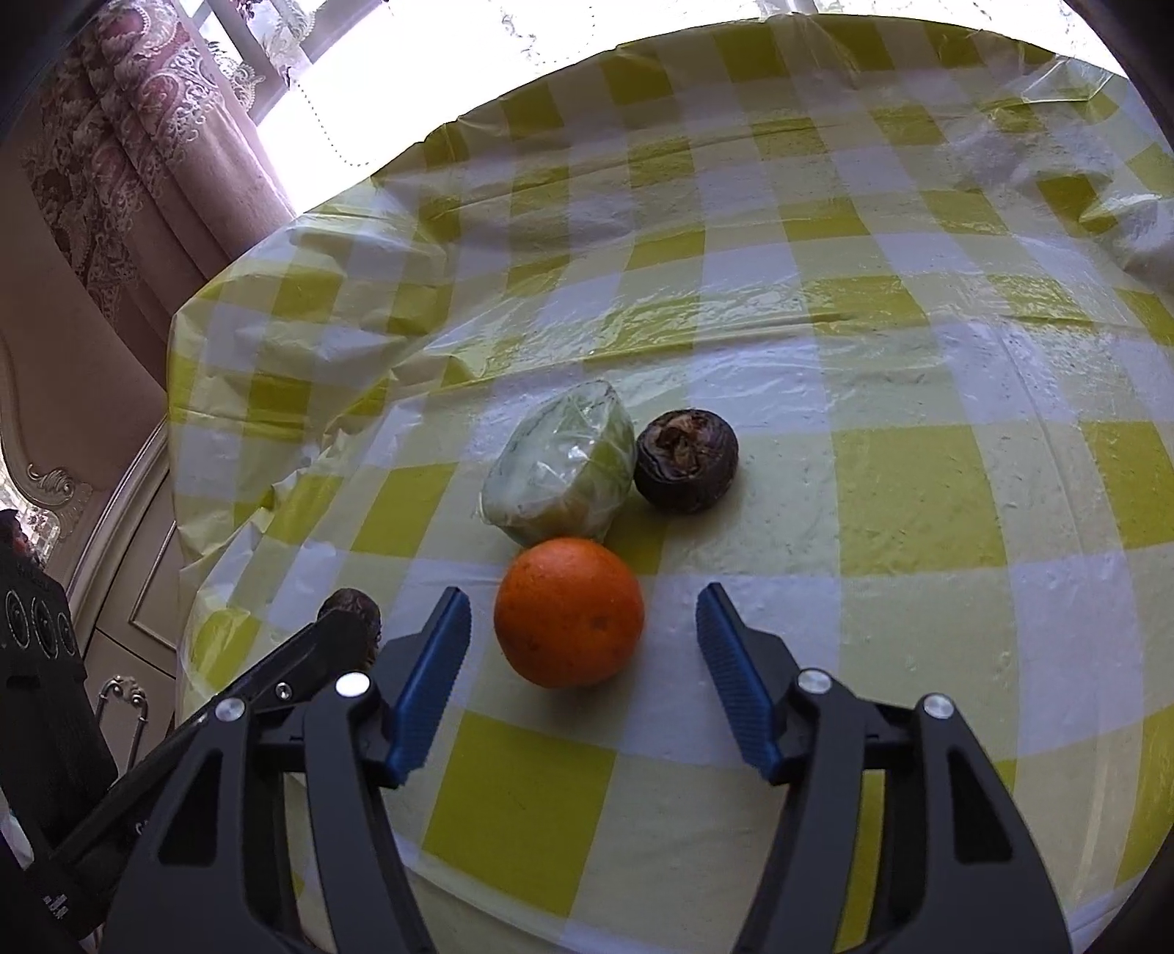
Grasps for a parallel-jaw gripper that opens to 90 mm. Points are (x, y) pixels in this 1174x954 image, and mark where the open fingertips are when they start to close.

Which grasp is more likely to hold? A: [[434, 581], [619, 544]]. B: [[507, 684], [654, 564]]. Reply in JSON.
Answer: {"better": "B", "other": "slips"}

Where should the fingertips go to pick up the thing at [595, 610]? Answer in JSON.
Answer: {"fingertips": [[520, 720], [648, 549]]}

